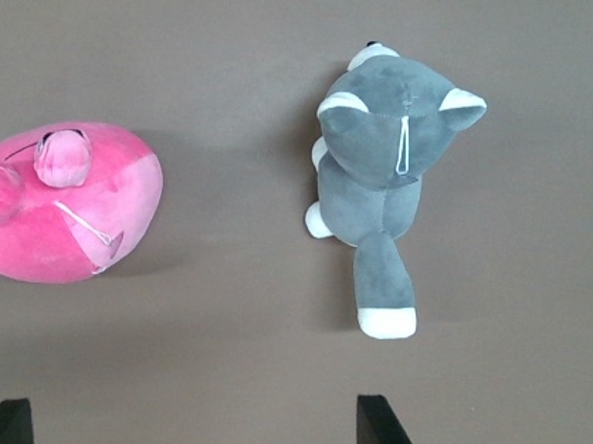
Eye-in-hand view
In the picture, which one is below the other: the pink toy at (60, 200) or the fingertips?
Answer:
the fingertips
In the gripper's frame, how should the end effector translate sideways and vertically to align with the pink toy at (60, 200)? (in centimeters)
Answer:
left by 12.4 cm, then up by 3.2 cm
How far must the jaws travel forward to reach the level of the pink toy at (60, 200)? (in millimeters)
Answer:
284 mm
